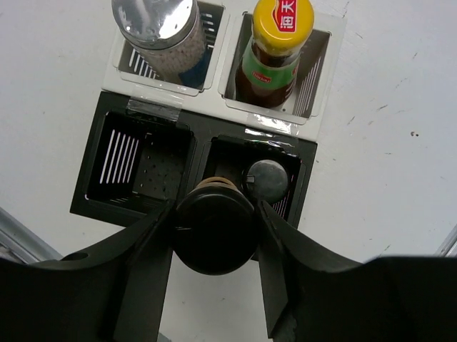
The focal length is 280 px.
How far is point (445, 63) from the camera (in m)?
0.358
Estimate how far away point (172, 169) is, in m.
0.338
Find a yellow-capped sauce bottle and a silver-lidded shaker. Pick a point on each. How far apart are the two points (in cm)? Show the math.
Yellow-capped sauce bottle: pixel (283, 23), depth ≈ 14.6 cm
Silver-lidded shaker: pixel (164, 28), depth ≈ 18.8 cm
Gap across the image ≈ 7.5 cm
Depth gap = 18.8 − 14.6 = 4.2 cm
Distance = √(gap across the image² + depth gap²) = √(7.5² + 4.2²) = 8.6 cm
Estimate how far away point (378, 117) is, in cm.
35.8
